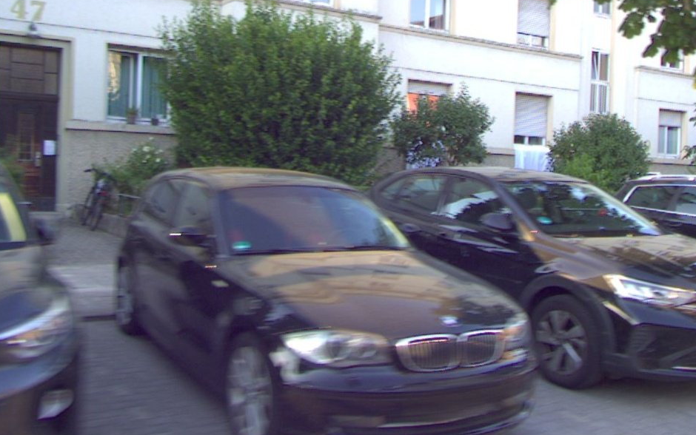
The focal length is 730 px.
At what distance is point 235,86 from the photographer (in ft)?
41.8

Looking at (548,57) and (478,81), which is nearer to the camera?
(478,81)

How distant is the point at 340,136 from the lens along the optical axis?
13.3 m

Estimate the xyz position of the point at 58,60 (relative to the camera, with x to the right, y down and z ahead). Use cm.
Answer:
(-619, -323, 1515)

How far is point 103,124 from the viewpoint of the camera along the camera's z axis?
15682 millimetres

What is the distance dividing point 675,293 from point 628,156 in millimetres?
16130

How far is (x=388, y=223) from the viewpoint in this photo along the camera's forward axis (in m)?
5.22

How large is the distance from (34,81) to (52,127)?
3186 mm

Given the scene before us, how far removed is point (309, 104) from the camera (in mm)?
13139

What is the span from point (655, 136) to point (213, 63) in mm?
19280

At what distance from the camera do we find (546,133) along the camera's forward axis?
23.4m

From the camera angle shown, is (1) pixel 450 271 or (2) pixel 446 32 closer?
(1) pixel 450 271

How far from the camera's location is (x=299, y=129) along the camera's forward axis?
514 inches

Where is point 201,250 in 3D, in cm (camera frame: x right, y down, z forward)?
(-94, 20, 461)

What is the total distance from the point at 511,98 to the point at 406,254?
62.7 ft

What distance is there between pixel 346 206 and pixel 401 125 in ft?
43.8

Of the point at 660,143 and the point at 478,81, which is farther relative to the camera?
the point at 660,143

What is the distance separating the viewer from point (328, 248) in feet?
15.3

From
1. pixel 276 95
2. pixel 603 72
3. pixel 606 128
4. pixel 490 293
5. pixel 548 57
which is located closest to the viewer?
pixel 490 293

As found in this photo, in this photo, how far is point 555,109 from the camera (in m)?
23.6

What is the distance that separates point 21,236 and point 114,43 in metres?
13.2

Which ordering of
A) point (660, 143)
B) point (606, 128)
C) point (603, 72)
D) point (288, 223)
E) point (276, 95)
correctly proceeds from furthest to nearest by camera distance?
1. point (660, 143)
2. point (603, 72)
3. point (606, 128)
4. point (276, 95)
5. point (288, 223)

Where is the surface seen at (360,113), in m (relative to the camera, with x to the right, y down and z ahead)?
(0.21, -1.88, 13.60)
